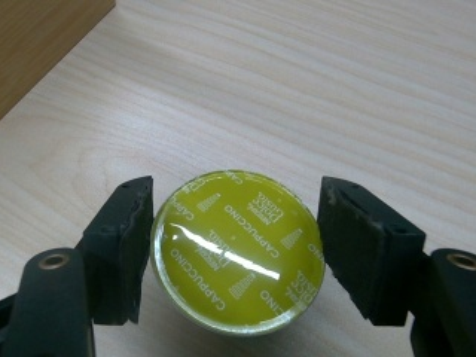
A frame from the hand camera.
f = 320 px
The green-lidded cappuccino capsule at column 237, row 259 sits three inches from the camera.
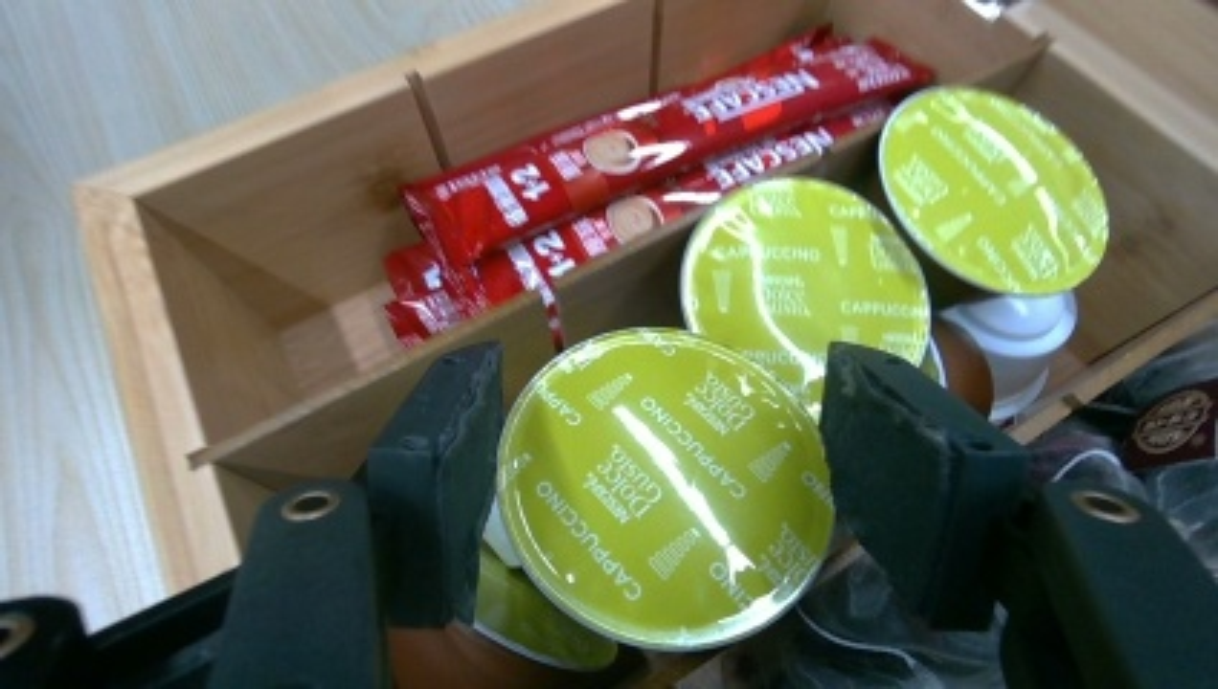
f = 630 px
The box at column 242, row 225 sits six inches from the camera.
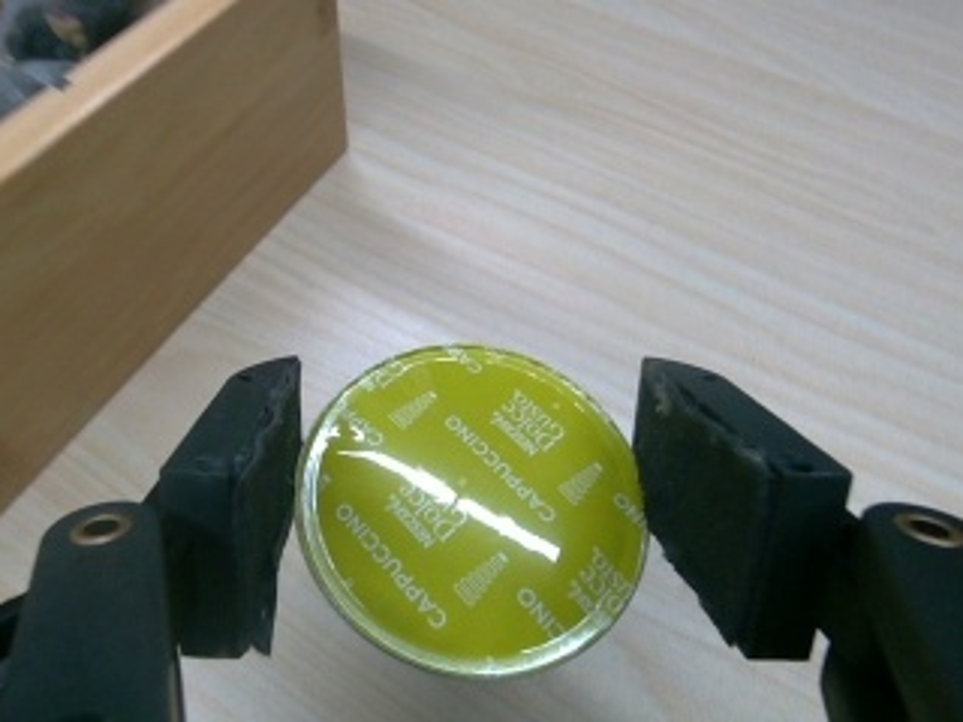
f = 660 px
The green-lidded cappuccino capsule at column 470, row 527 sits three inches from the camera.
